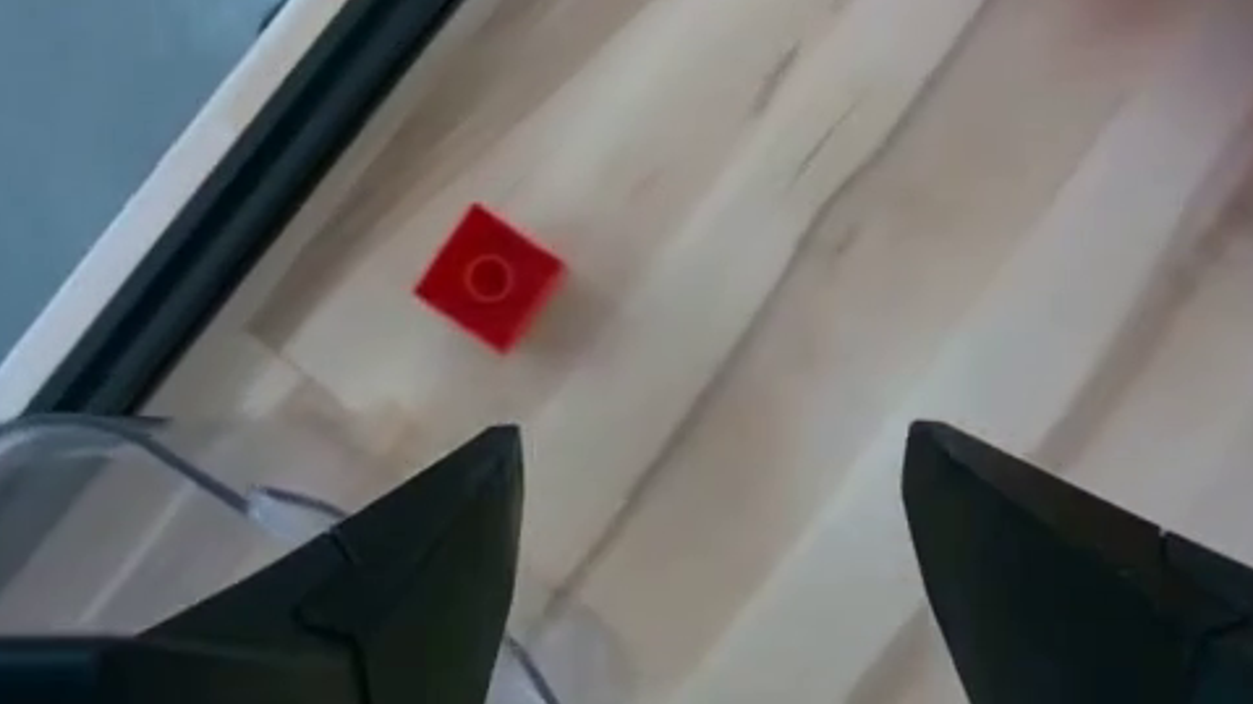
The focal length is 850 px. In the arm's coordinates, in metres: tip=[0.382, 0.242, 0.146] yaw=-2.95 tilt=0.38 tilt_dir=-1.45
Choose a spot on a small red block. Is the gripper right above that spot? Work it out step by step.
Small red block: at (493, 276)
Spot straight below the gripper: (664, 388)
Offset right in the picture ≈ -0.050 m
Offset up in the picture ≈ 0.033 m
Picture right, in the arm's axes = (cos(yaw), sin(yaw)) = (cos(-2.95), sin(-2.95)) = (-0.982, -0.190)
Picture up, in the arm's axes = (-sin(yaw), cos(yaw)) = (0.190, -0.982)
Move = offset right · picture right + offset up · picture up = -0.050 · (-0.982, -0.190) + 0.033 · (0.190, -0.982) = (0.055, -0.023) m
Goal = tip + move = (0.382, 0.242) + (0.055, -0.023) = (0.437, 0.219) m
Distance to move = √(0.055² + (-0.023)²) = 0.060 m
Lined up (within 0.02 m)? 0.060 ≥ 0.02, so no
